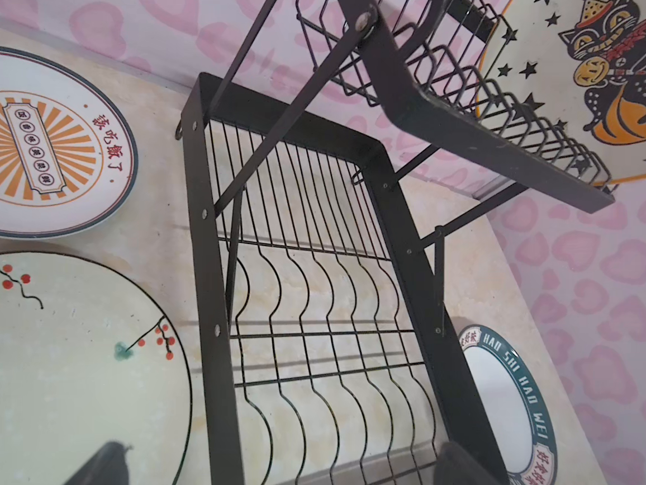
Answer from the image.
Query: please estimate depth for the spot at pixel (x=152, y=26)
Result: Roughly 40.7cm.
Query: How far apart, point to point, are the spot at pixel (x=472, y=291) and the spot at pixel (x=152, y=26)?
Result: Roughly 58.6cm.
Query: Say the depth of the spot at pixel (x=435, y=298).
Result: Roughly 46.2cm.
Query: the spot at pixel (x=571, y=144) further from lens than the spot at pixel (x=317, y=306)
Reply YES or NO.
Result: NO.
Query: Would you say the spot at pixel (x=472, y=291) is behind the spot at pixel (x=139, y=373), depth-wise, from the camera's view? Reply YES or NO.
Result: YES.
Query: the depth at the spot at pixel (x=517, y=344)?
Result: Roughly 66.3cm.
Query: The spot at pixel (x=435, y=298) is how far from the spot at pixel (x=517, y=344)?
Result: Roughly 29.1cm.
